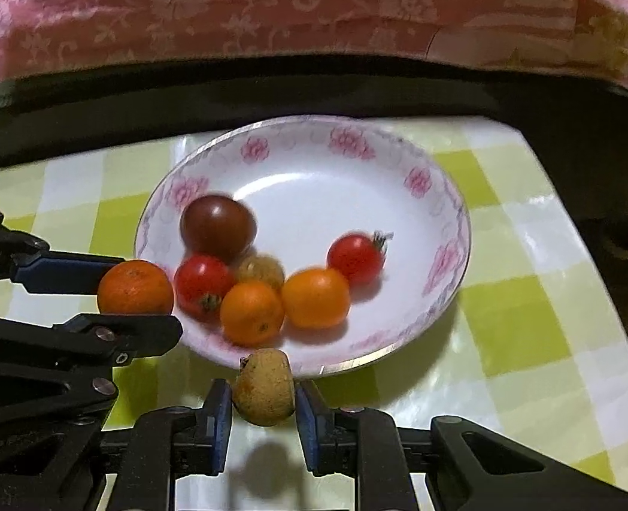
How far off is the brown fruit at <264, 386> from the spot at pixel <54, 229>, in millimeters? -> Around 239 millimeters.
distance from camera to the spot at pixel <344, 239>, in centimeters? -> Around 23.2 centimeters.
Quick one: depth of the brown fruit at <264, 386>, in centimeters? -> Around 13.4 centimeters.
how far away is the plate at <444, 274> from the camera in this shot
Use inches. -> Around 8.5 inches.
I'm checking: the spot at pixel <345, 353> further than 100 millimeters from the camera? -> Yes.
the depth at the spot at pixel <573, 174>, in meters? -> Around 0.384 meters.
